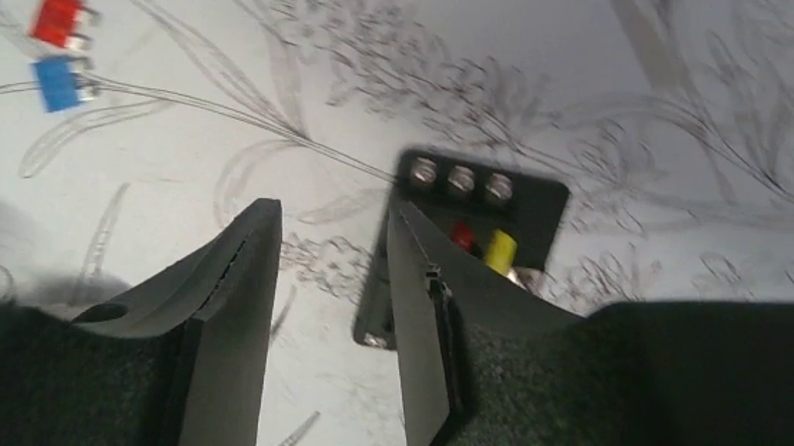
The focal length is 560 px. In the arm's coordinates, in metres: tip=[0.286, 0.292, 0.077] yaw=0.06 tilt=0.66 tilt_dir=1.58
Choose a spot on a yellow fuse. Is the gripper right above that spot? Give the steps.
Yellow fuse: at (501, 251)
Where the gripper would land: (321, 152)
Gap right in the picture ≈ 0.064 m
Gap up in the picture ≈ -0.031 m
Picture right, in the arm's axes = (cos(yaw), sin(yaw)) = (cos(0.06), sin(0.06)) = (0.998, 0.060)
Picture up, in the arm's axes = (-sin(yaw), cos(yaw)) = (-0.060, 0.998)
Move = gap right × picture right + gap up × picture up = 0.064 × (0.998, 0.060) + (-0.031) × (-0.060, 0.998) = (0.066, -0.027) m
Goal = tip + move = (0.286, 0.292) + (0.066, -0.027) = (0.352, 0.265) m
Distance to move = √(0.066² + (-0.027)²) = 0.071 m
Lined up (within 0.02 m)? 0.071 ≥ 0.02, so no
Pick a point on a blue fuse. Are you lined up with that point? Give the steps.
Blue fuse: at (57, 73)
Where the gripper would land: (321, 152)
Gap right in the picture ≈ -0.096 m
Gap up in the picture ≈ 0.032 m
Picture right, in the arm's axes = (cos(yaw), sin(yaw)) = (cos(0.06), sin(0.06)) = (0.998, 0.060)
Picture up, in the arm's axes = (-sin(yaw), cos(yaw)) = (-0.060, 0.998)
Move = gap right × picture right + gap up × picture up = -0.096 × (0.998, 0.060) + 0.032 × (-0.060, 0.998) = (-0.098, 0.026) m
Goal = tip + move = (0.286, 0.292) + (-0.098, 0.026) = (0.188, 0.318) m
Distance to move = √((-0.098)² + 0.026²) = 0.101 m
Lined up (within 0.02 m)? 0.101 ≥ 0.02, so no
